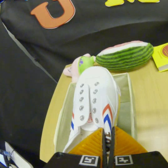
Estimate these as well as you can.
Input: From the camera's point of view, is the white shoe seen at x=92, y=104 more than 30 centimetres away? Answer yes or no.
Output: no
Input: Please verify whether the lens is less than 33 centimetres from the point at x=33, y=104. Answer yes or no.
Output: no
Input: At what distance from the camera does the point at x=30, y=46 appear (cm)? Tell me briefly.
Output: The distance from the camera to the point at x=30, y=46 is 71.7 centimetres.
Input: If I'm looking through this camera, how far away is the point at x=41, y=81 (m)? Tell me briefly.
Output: Measured from the camera, the point at x=41, y=81 is 0.892 metres away.
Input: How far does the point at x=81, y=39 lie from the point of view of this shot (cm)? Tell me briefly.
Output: Relative to the camera, the point at x=81, y=39 sits at a depth of 62.9 centimetres.
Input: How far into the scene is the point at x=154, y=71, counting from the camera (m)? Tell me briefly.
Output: The estimated depth of the point at x=154, y=71 from the camera is 0.404 metres.
